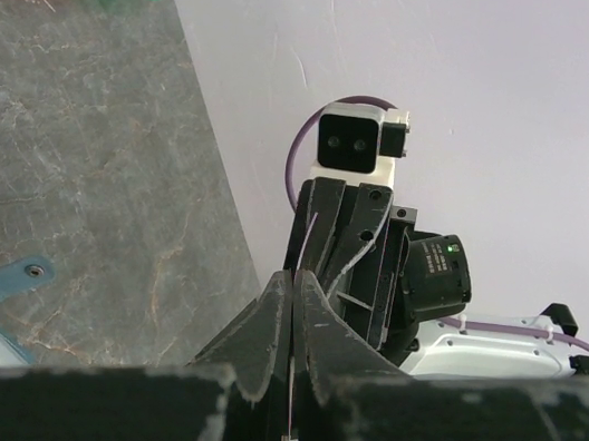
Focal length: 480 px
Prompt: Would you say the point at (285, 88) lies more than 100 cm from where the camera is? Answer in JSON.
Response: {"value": false}

